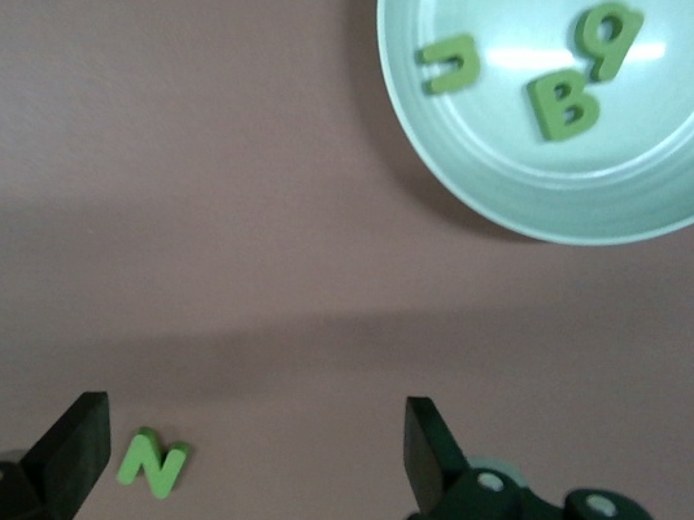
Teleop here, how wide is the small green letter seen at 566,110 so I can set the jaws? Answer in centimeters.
2.4 cm
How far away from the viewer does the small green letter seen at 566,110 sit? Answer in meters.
0.233 m
